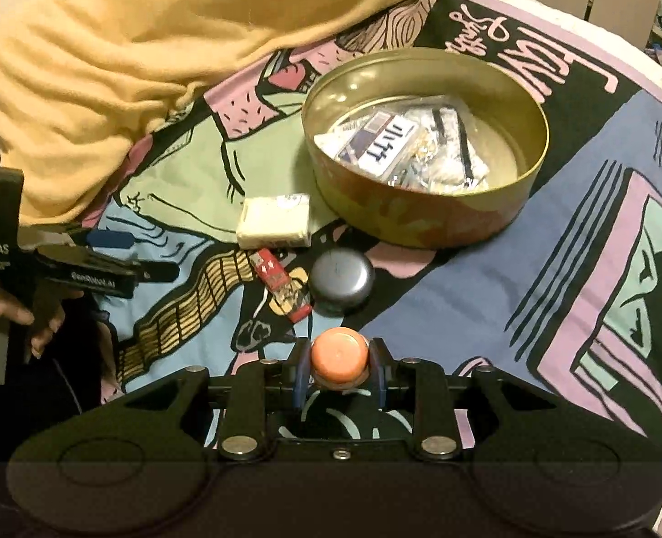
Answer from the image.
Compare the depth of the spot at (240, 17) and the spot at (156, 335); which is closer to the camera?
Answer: the spot at (156, 335)
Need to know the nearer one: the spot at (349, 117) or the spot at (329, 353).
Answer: the spot at (329, 353)
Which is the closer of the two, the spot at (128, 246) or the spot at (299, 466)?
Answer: the spot at (299, 466)
